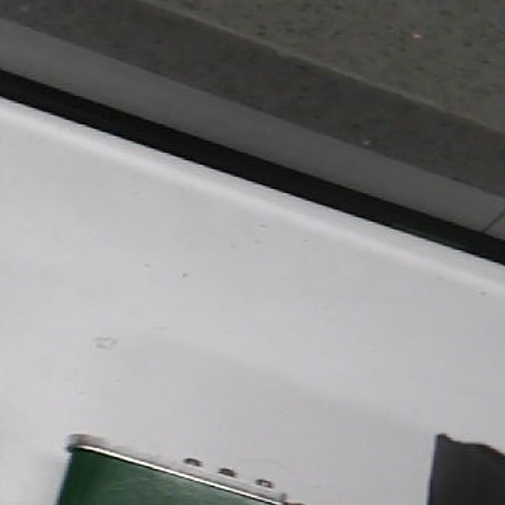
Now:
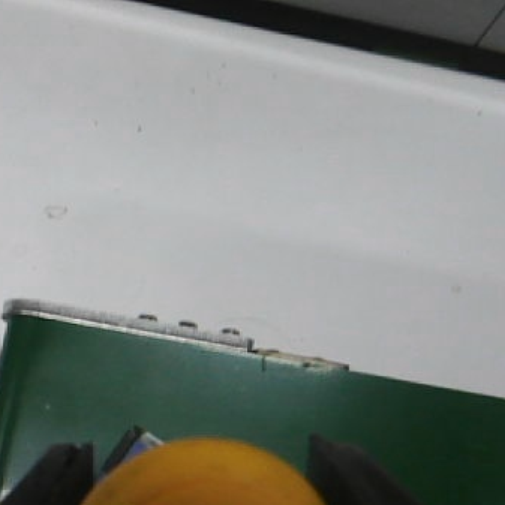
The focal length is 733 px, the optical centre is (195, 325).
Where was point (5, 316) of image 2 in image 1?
[68, 448]
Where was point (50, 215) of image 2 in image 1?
[100, 345]
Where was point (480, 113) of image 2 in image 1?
[483, 292]
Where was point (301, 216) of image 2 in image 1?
[322, 369]
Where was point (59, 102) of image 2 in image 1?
[117, 245]
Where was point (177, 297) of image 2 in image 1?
[206, 434]
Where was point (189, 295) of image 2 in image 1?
[217, 433]
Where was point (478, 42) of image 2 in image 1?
[486, 230]
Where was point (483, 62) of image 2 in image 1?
[488, 248]
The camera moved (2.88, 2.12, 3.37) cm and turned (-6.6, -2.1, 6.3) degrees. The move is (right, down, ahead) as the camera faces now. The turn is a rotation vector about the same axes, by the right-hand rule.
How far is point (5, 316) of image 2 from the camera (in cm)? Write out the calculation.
Same point in image 1: (68, 448)
Lens distortion: small
With the camera's turn undone = (68, 448) rotated by (6.6, 2.1, -6.3) degrees = (106, 374)
Disparity in x = 106 − 5 = 101 px
Pixels from centre = 106 − 195 = -89 px
Depth = (focal length × move right − pixels from centre × move ahead) ÷ disparity = (733 × 2.88 − (-89) × 3.37) ÷ 101 = (2111.04 − (-299.93)) ÷ 101 = 2410.97 ÷ 101 = 23.9 cm
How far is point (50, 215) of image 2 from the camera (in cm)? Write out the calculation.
Same point in image 1: (100, 345)
Lens distortion: small
With the camera's turn undone = (100, 345) rotated by (6.6, 2.1, -6.3) degrees = (125, 269)
Disparity in x = 125 − 50 = 75 px
Pixels from centre = 125 − 195 = -70 px
Depth = (focal length × move right − pixels from centre × move ahead) ÷ disparity = (733 × 2.88 − (-70) × 3.37) ÷ 75 = (2111.04 − (-235.9)) ÷ 75 = 2346.94 ÷ 75 = 31.3 cm
